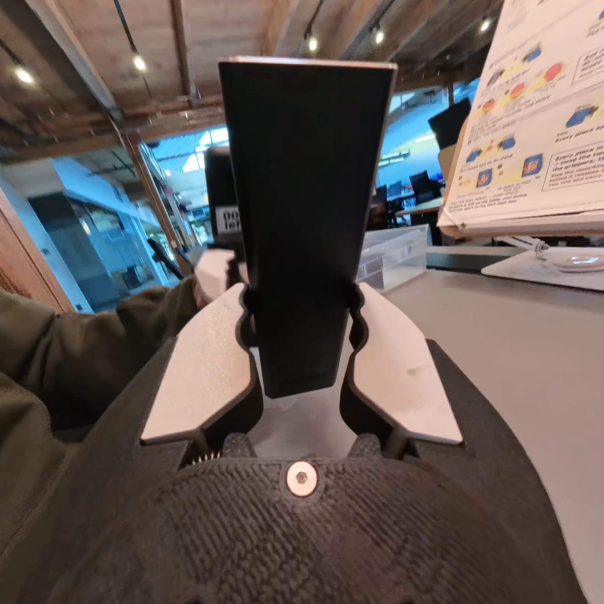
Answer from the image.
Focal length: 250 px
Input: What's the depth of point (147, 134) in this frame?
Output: Approx. 452 cm
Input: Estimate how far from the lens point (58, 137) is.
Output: Approx. 406 cm
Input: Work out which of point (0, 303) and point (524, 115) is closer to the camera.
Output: Point (0, 303)
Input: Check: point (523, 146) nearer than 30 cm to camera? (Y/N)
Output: N
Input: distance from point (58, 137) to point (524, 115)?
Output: Approx. 610 cm
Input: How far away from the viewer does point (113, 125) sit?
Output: Approx. 409 cm
